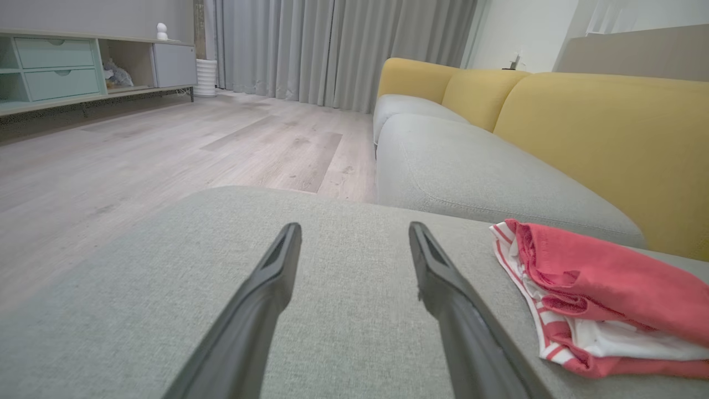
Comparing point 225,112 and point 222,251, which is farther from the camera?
point 225,112

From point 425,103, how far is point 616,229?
5.869 feet

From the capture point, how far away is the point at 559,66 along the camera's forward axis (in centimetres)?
147.7

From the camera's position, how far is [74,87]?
4.558ft

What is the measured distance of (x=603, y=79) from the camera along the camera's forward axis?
875 millimetres

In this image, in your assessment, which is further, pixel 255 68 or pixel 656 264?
pixel 255 68

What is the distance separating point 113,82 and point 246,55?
5.803 ft

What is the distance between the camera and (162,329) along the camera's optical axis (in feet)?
0.57

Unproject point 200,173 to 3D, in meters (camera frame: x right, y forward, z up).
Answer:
(-0.696, 1.218, 0.173)

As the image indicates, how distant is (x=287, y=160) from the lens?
4.996ft

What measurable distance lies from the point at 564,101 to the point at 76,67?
2.35m

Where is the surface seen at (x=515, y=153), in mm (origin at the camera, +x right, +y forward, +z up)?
(569, 944, 205)

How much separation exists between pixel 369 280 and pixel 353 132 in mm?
2288

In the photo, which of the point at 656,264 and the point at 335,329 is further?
the point at 656,264

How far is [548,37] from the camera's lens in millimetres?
1592

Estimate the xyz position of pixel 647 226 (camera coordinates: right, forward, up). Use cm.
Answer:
(70.0, 61.0, -3.7)

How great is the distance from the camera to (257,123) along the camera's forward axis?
215.4 centimetres

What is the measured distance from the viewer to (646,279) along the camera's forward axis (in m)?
0.23

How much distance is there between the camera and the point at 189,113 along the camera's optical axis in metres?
2.12

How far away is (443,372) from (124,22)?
9.514ft

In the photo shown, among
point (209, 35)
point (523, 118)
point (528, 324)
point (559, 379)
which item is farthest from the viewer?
point (209, 35)

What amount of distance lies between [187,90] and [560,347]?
3331mm

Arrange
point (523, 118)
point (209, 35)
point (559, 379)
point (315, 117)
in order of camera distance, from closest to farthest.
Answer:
point (559, 379)
point (523, 118)
point (315, 117)
point (209, 35)
